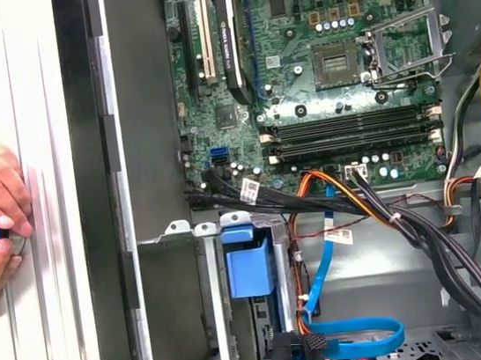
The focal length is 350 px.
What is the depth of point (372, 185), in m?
0.323
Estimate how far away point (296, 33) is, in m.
0.332
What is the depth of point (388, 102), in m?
0.322
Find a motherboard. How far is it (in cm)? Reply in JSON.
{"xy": [291, 87], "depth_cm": 33.3}
